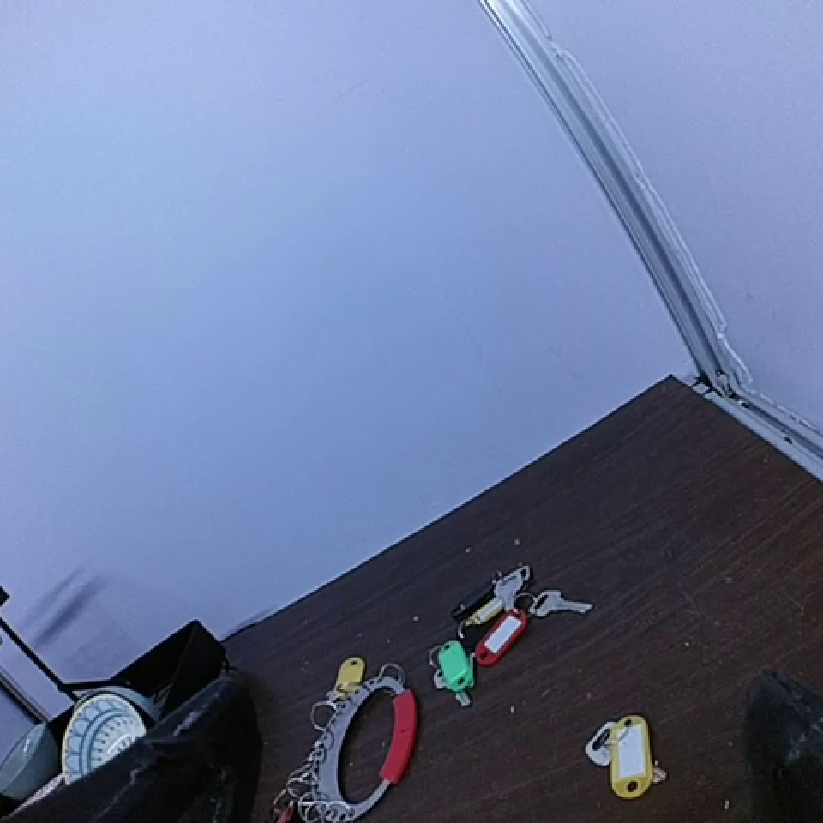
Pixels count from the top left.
Imagine a barrier running down the right edge of the frame. Which would be nearer to it sideways, the green tag at pixel (455,660) or the yellow-tagged key at pixel (630,738)?
(A) the green tag
(B) the yellow-tagged key
=> B
If the image were flipped only top to bottom, which side of the green tag at pixel (455,660) would the yellow-tagged key at pixel (630,738) be on, left or right?
(A) right
(B) left
=> A
If both were the same real size, which would look smaller in the photo: the red clip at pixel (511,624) or the yellow-tagged key at pixel (630,738)?
(A) the yellow-tagged key
(B) the red clip
=> B
Suppose we store range-from-camera for the yellow-tagged key at pixel (630,738) and the red clip. Which gets the maximum of the two ranges, the red clip or the yellow-tagged key at pixel (630,738)?
(A) the yellow-tagged key
(B) the red clip
=> B
